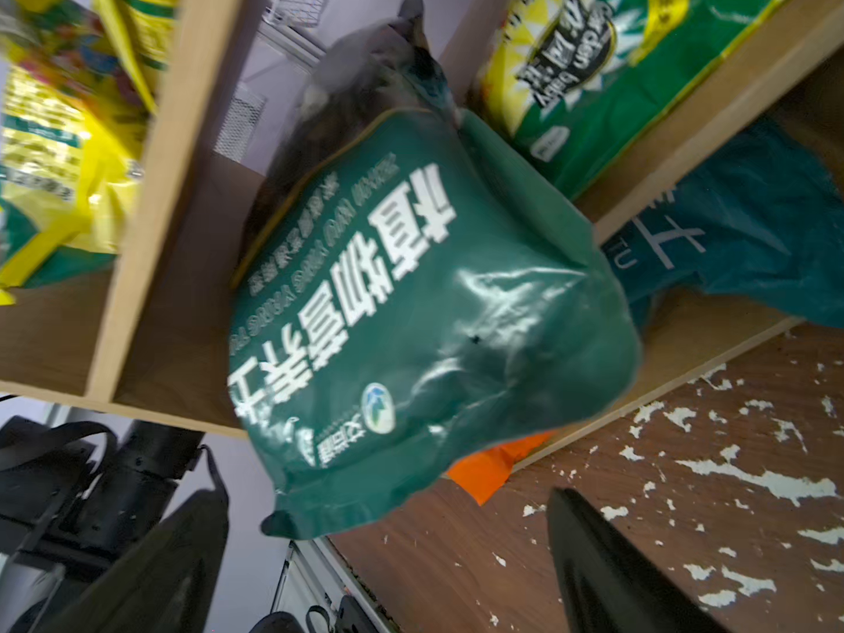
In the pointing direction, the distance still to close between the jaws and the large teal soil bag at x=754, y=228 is 12 centimeters.
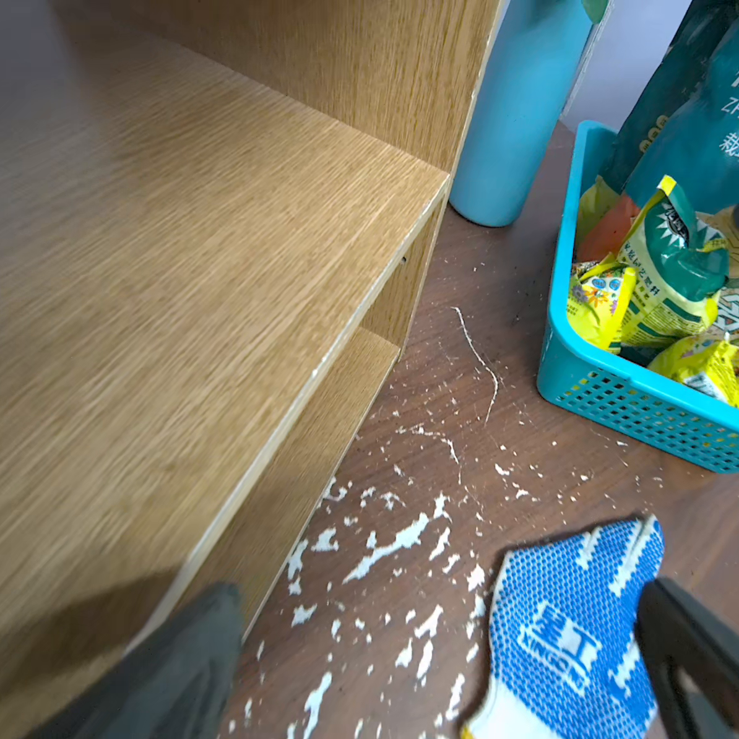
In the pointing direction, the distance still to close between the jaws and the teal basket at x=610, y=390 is 22 centimeters.
